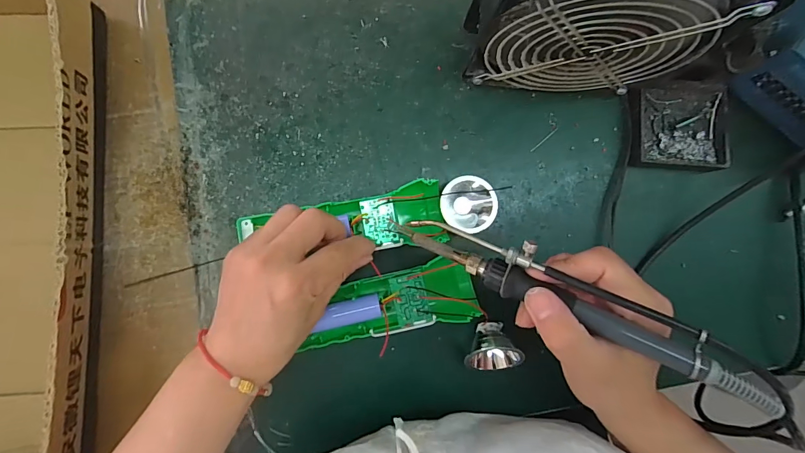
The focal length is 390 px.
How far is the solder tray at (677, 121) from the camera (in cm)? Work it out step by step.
Edge pixels: (637, 126), (725, 126)
Physical span ~ 7.6 cm
Apparent span = 725 - 637 = 88 px
Distance from the camera = focal length * physical span / apparent span = 390 * 7.6 / 88 = 33.7 cm
